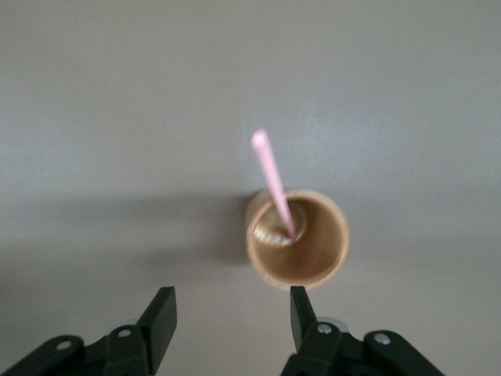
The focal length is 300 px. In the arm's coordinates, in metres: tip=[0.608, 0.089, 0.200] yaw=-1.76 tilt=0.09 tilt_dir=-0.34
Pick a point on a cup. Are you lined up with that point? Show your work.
Cup: pixel (307, 262)
Where the gripper would land: (239, 234)
Offset right in the picture ≈ 0.065 m
Offset up in the picture ≈ -0.013 m
Picture right, in the arm's axes = (cos(yaw), sin(yaw)) = (cos(-1.76), sin(-1.76)) = (-0.188, -0.982)
Picture up, in the arm's axes = (-sin(yaw), cos(yaw)) = (0.982, -0.188)
Move = offset right * picture right + offset up * picture up = 0.065 * (-0.188, -0.982) + (-0.013) * (0.982, -0.188) = (-0.025, -0.061) m
Target = tip + move = (0.608, 0.089) + (-0.025, -0.061) = (0.583, 0.028) m
Length of the move = sqrt((-0.025)^2 + (-0.061)^2) = 0.066 m
Lined up (within 0.02 m)? 0.066 >= 0.02, so no
